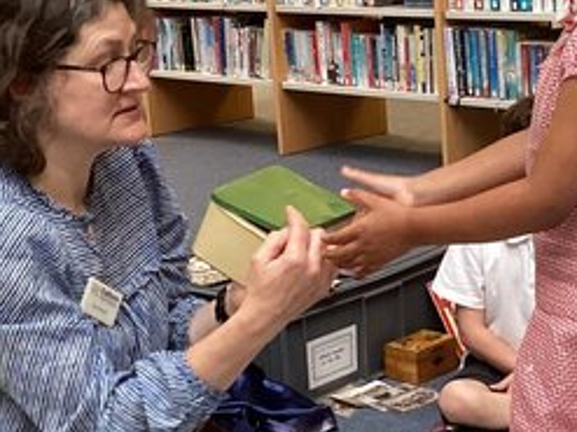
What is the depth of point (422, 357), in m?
3.488
